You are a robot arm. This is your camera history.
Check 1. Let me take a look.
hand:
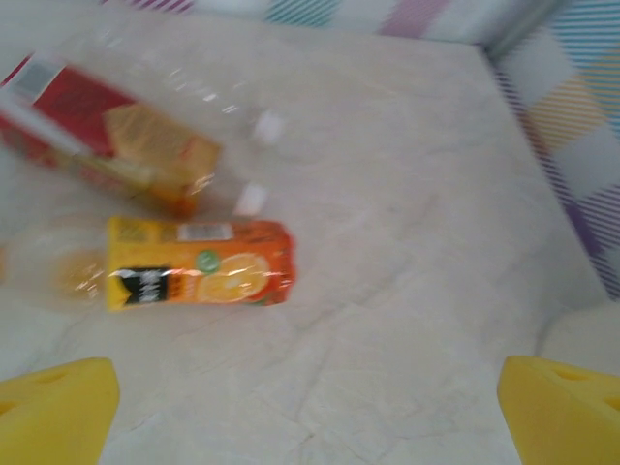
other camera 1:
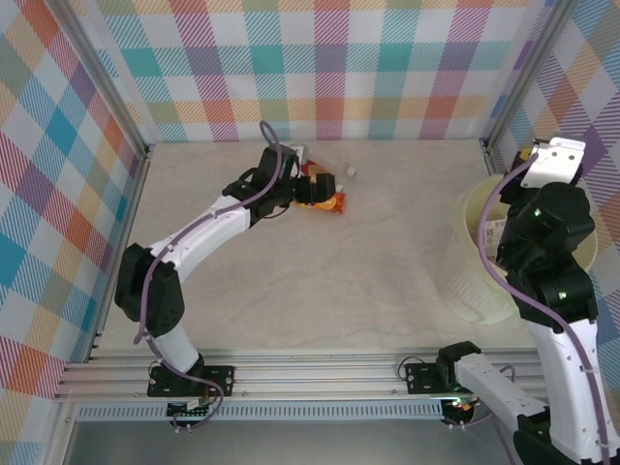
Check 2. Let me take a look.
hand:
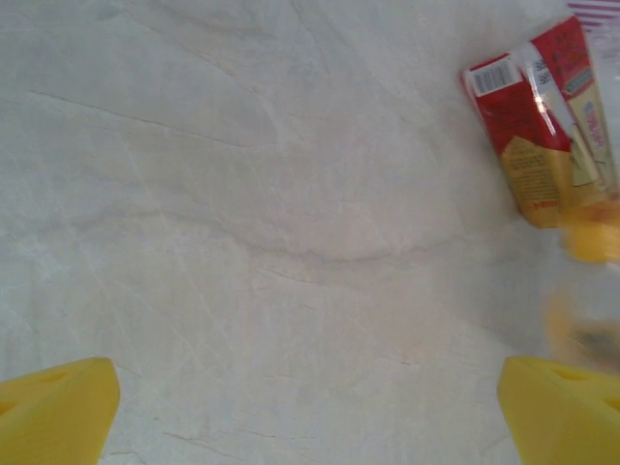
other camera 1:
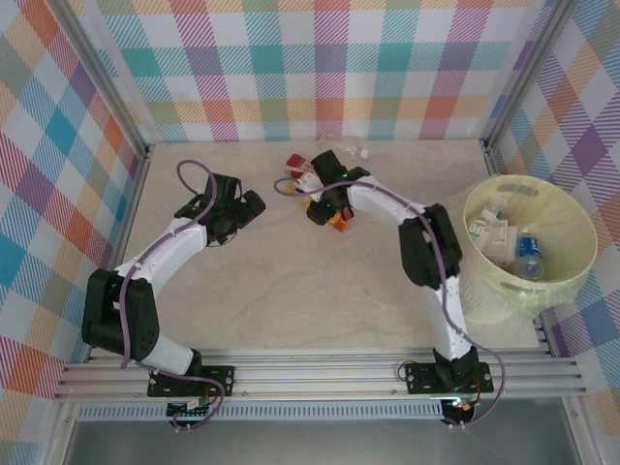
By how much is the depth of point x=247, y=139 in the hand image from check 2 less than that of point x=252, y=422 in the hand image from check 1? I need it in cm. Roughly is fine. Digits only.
7

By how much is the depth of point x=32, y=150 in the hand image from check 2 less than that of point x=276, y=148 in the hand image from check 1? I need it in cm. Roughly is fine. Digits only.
21

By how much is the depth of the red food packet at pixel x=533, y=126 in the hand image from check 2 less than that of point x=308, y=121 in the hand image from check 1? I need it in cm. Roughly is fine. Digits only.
15

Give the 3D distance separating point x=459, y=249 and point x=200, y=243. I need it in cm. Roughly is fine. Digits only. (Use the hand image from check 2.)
19

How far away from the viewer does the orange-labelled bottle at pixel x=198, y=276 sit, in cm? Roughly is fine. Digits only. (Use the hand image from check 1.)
25

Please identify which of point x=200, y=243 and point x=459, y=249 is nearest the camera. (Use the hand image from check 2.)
point x=200, y=243

